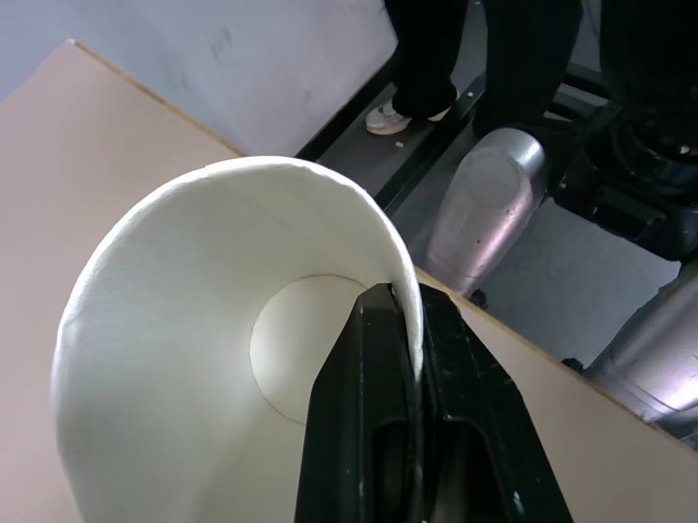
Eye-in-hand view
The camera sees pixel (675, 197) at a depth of 29.9 cm.
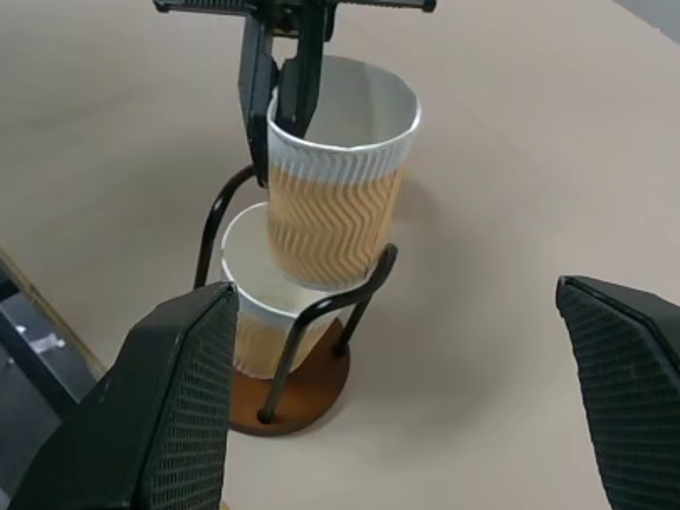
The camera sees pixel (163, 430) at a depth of 6.7 cm.
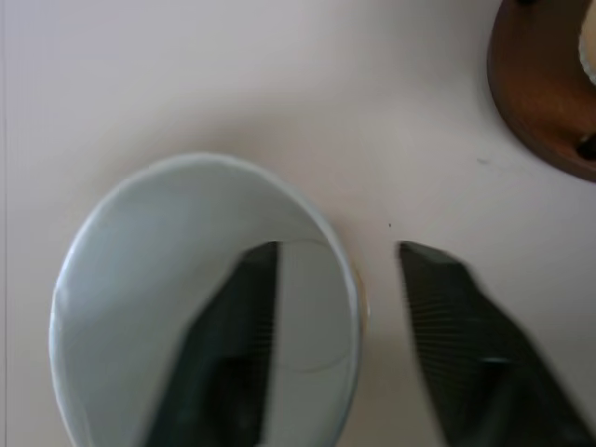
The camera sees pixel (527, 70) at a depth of 14.1 cm.
